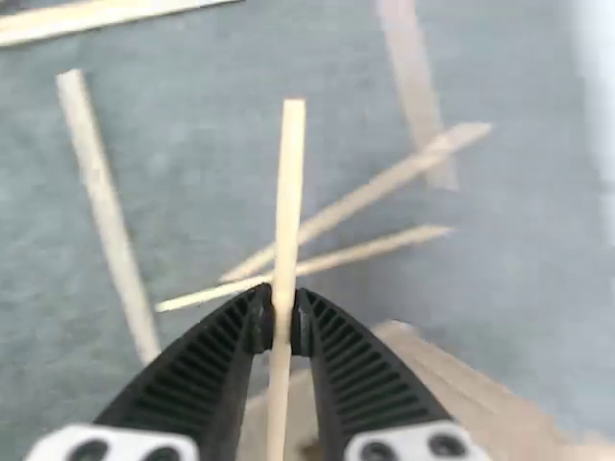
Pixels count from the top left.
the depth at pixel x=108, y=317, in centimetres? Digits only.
25.5

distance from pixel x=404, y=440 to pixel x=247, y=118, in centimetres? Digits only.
24.5

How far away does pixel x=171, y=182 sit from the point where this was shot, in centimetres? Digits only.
26.7

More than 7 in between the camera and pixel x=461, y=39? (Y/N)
Y.

